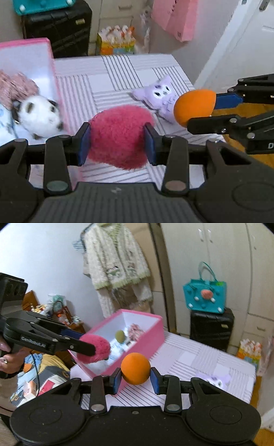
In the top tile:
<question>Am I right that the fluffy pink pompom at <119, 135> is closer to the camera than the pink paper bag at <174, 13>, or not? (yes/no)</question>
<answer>Yes.</answer>
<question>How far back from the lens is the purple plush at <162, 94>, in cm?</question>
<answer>About 42.8 cm.</answer>
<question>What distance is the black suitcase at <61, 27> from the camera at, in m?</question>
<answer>About 0.832 m.</answer>
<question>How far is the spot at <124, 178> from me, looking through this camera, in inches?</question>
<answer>About 13.4 in.</answer>
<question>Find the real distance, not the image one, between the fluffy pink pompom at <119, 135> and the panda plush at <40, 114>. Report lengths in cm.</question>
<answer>About 20.8 cm.</answer>
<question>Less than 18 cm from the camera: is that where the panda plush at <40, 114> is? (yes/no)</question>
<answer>No.</answer>
